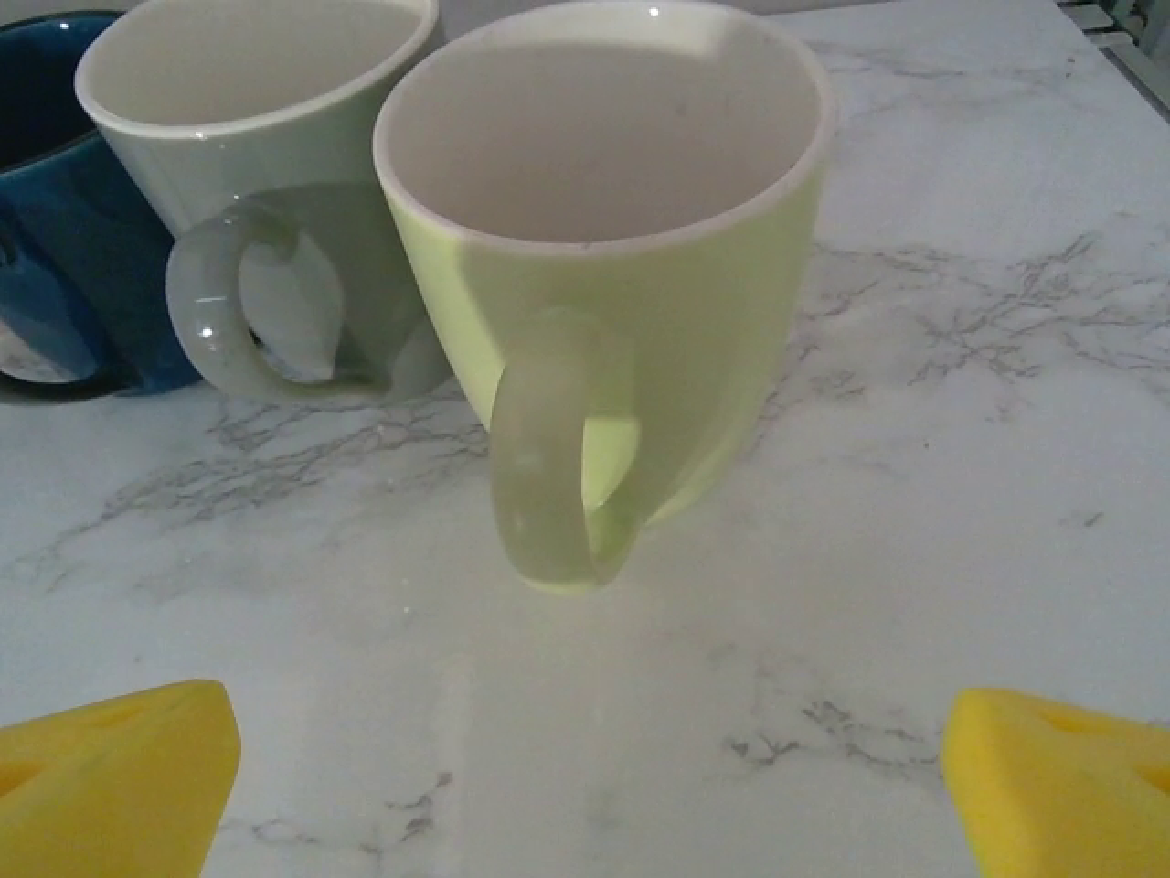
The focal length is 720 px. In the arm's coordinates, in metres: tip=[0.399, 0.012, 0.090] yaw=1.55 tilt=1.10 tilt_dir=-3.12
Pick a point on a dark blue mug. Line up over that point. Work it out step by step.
Dark blue mug: at (83, 238)
Where the gripper would land: (621, 832)
Gap right in the image ≈ -0.132 m
Gap up in the image ≈ 0.126 m
Image right, in the arm's axes = (cos(yaw), sin(yaw)) = (cos(1.55), sin(1.55)) = (0.021, 1.000)
Image up, in the arm's axes = (-sin(yaw), cos(yaw)) = (-1.000, 0.021)
Move = gap right × image right + gap up × image up = -0.132 × (0.021, 1.000) + 0.126 × (-1.000, 0.021) = (-0.129, -0.129) m
New position = tip + move = (0.399, 0.012) + (-0.129, -0.129) = (0.270, -0.117) m
Length of the move = √((-0.129)² + (-0.129)²) = 0.182 m
Lined up already (within 0.02 m)? 0.182 ≥ 0.02, so no
